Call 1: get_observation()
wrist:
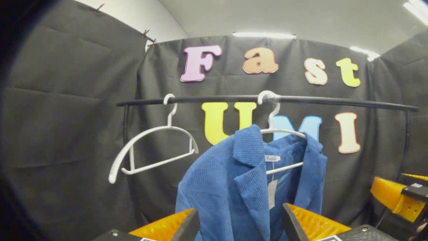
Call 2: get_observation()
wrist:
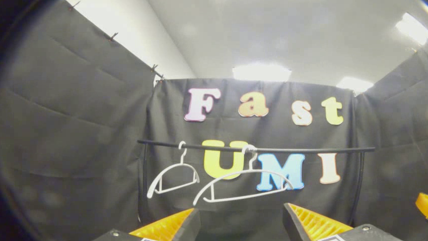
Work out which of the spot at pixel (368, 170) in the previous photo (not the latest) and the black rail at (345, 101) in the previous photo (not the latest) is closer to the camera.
the black rail at (345, 101) in the previous photo (not the latest)
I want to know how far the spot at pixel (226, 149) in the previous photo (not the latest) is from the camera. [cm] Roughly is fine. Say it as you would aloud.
twenty-nine centimetres
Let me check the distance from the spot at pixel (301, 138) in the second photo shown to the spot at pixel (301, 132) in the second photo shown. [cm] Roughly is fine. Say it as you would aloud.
six centimetres
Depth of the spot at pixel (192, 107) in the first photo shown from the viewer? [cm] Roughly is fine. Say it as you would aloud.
one hundred seven centimetres
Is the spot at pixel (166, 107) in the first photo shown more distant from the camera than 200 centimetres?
no
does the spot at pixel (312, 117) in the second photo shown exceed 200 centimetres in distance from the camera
no
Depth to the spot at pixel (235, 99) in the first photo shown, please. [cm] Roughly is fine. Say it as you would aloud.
thirty-eight centimetres
